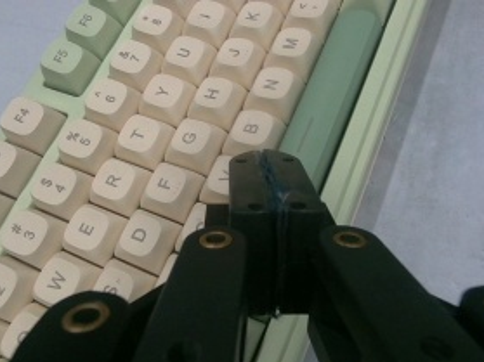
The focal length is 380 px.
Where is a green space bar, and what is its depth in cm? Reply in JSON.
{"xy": [318, 122], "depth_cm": 12.4}
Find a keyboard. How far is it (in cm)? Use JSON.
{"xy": [176, 84], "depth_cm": 13.9}
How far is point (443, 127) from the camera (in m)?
0.144
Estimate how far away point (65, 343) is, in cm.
5.6
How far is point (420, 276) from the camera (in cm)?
12.7
